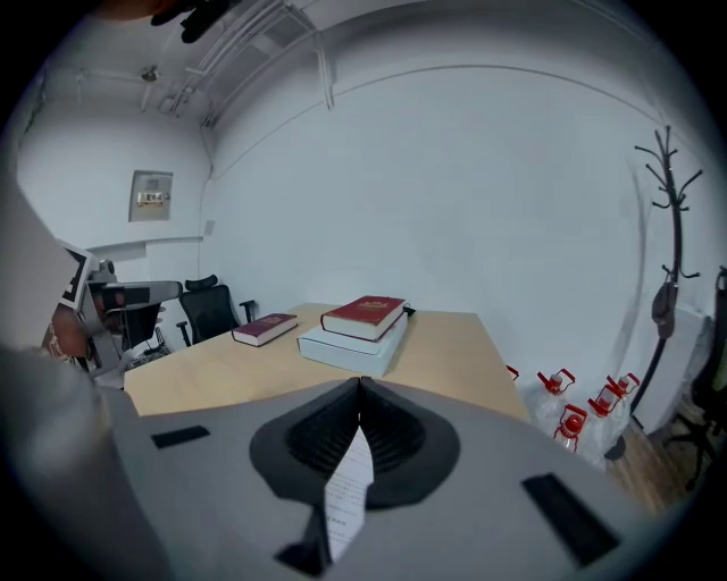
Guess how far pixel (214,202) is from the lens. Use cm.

roughly 142.3 centimeters

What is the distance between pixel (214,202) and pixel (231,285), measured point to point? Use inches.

roughly 38.8 inches

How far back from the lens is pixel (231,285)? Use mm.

roughly 1493 millimeters

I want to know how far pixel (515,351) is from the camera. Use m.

roughly 0.651 meters

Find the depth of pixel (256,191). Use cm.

roughly 111.0 centimeters

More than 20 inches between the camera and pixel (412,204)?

yes

